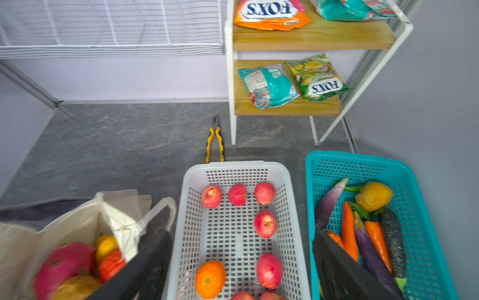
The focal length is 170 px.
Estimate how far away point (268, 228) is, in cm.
40.3
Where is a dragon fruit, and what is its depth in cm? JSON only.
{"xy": [70, 260], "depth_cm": 33.4}
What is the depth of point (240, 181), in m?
0.476
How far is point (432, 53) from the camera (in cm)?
37.3
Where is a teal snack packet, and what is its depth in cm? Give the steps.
Position in the image: (270, 86)
Endpoints: (261, 66), (279, 106)
Apparent size = sqrt((279 - 261)^2 + (106 - 66)^2) = 44 px
True size ≈ 11.4 cm
Depth = focal length * true size / apparent size = 170 * 11.4 / 44 = 44.0 cm
